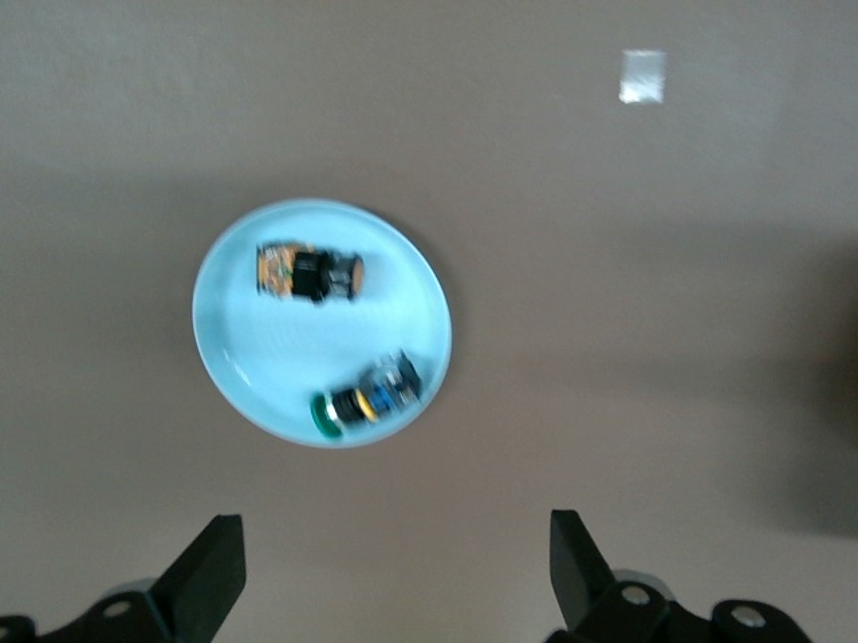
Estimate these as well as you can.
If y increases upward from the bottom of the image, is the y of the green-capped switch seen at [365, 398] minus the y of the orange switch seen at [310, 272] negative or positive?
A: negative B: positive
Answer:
A
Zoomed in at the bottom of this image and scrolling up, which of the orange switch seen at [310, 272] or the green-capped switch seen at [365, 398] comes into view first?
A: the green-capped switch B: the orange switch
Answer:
A
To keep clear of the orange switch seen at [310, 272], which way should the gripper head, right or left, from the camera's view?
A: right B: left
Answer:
A
